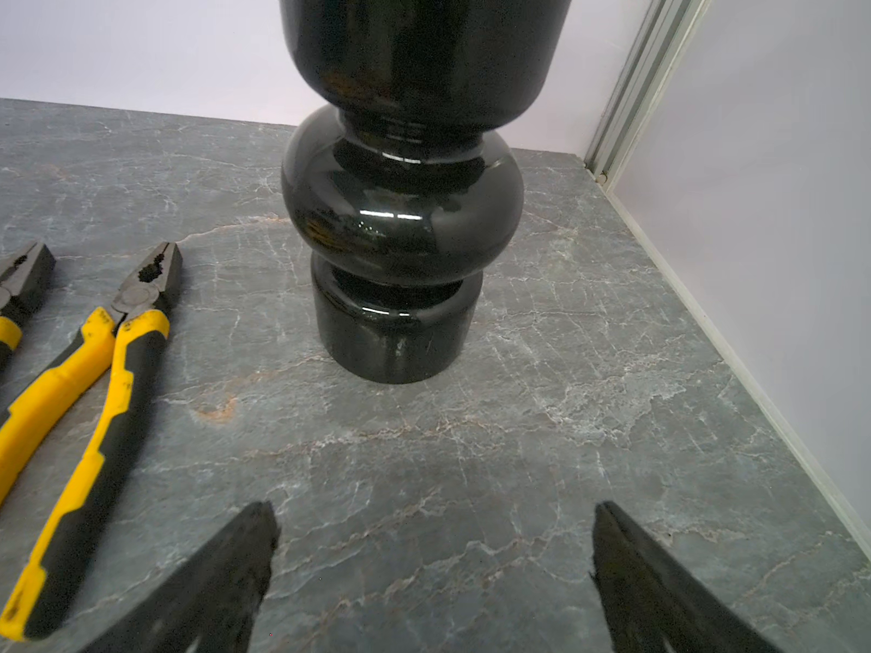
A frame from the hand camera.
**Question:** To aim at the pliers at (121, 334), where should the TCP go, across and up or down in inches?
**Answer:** 5.9 in to the left, 0.1 in up.

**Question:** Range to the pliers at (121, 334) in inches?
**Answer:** 7.0 in.

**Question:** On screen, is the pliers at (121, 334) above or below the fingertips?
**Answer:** Above.

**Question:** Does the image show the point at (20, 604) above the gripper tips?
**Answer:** No.

